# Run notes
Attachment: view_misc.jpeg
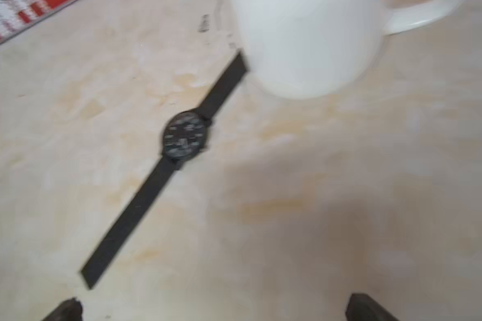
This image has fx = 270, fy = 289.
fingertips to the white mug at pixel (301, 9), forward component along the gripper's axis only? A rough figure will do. About 9 cm.
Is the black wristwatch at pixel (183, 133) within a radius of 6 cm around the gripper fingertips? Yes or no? No.
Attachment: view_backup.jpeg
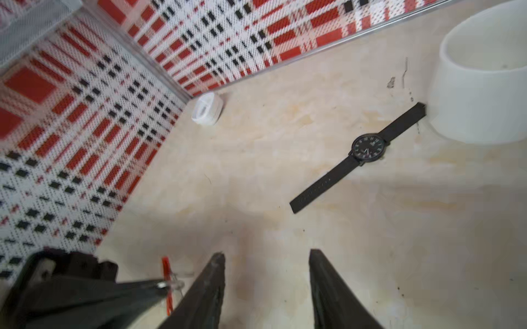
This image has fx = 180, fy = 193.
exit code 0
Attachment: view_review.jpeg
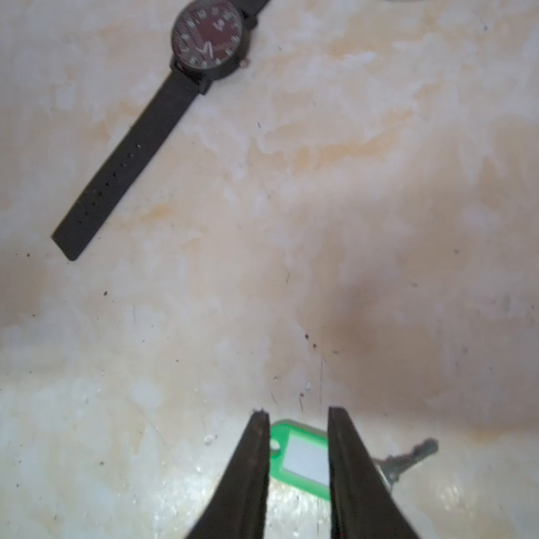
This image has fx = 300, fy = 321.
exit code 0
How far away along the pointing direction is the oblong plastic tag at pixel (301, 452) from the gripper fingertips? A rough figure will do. About 2 cm.
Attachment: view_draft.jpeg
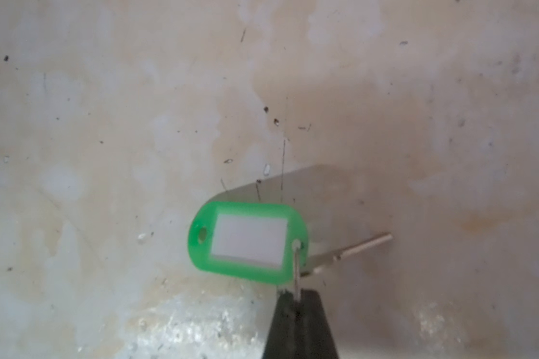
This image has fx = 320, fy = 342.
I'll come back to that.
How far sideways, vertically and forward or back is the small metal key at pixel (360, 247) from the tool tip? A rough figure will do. Right 2 cm, up 0 cm and forward 2 cm.
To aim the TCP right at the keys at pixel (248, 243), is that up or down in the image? Up.
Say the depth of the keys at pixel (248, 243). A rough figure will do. About 10 cm.
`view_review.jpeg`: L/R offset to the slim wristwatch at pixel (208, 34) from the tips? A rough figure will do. Left 4 cm.
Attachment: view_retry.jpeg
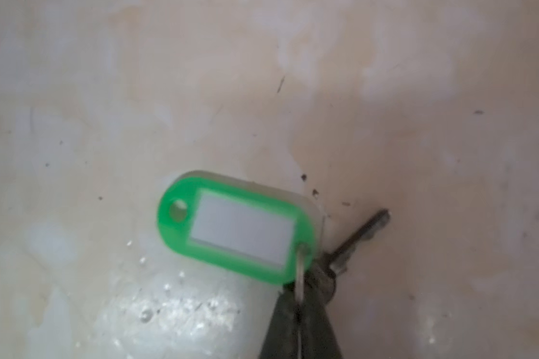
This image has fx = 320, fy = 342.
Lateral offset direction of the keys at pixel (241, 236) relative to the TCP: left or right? Left.
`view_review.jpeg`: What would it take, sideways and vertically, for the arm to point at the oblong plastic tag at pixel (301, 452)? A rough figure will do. Right 0 cm and down 4 cm.
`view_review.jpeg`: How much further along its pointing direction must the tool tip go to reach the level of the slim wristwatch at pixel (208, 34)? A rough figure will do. About 13 cm.
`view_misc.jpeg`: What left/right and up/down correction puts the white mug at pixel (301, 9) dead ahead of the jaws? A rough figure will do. Right 4 cm and up 9 cm.
